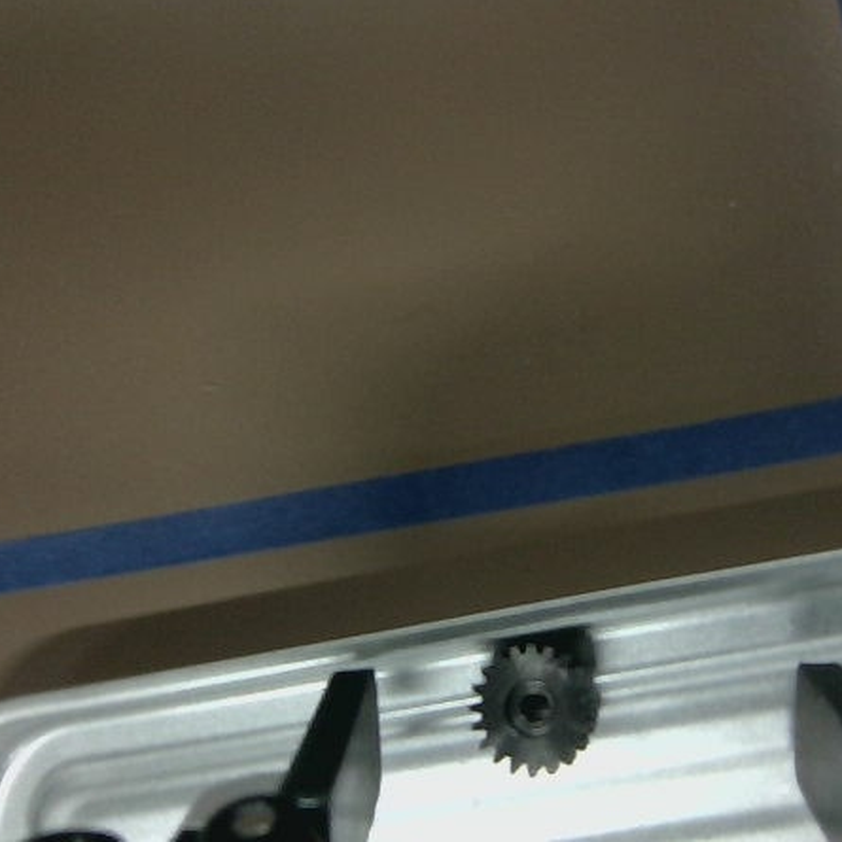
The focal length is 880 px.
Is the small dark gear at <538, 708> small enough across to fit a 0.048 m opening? Yes.
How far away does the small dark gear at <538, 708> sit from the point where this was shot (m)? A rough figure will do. Somewhere near 0.15 m.
